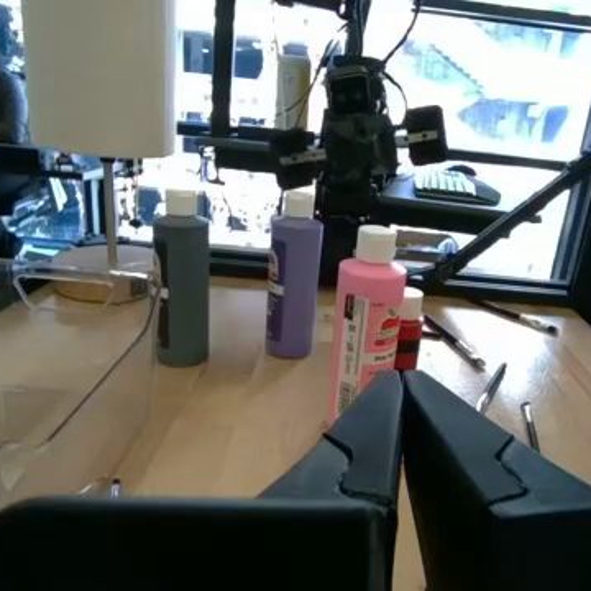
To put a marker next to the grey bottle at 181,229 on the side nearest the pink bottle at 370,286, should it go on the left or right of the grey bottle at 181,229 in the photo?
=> right
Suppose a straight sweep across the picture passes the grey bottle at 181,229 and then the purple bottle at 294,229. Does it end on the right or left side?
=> right
